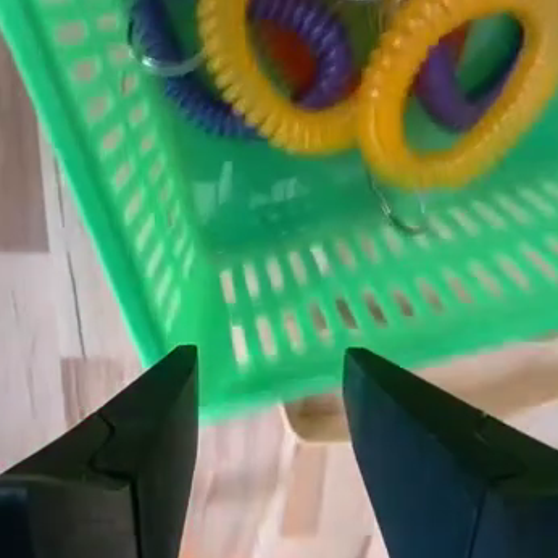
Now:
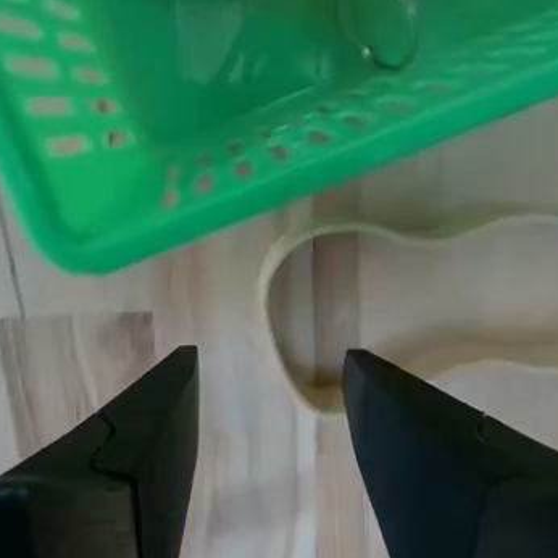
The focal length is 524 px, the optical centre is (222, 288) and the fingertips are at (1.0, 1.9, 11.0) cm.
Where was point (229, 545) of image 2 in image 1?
[220, 508]
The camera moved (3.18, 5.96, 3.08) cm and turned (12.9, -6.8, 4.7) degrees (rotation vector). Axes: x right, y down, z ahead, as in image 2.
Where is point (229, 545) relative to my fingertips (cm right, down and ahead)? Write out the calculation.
Same point in image 1: (220, 508)
Lens distortion: small
With the camera's turn undone = (220, 508) rotated by (-12.9, 6.8, -4.7) degrees = (313, 664)
Disparity in y = 664 - 545 = 119 px
Pixels from centre = 664 - 288 = 376 px
Depth = (focal length * move down - pixels from centre * move ahead) / disparity = (524 * 5.96 - 376 * 3.08) / 119 = (3123.04 - 1158.08) / 119 = 1964.96 / 119 = 16.5 cm
Right of the camera = (x - centre x) * depth / focal length = (229 - 222) * 16.5 / 524 = 0.2 cm
Down from the camera = (y - centre y) * depth / focal length = (545 - 288) * 16.5 / 524 = 8.1 cm
Offset = (right, down, depth) - fingertips = (0.2, 8.1, 16.5) - (1.0, 1.9, 11.0) = (-0.8, 6.2, 5.5) cm
Between the fingers? no
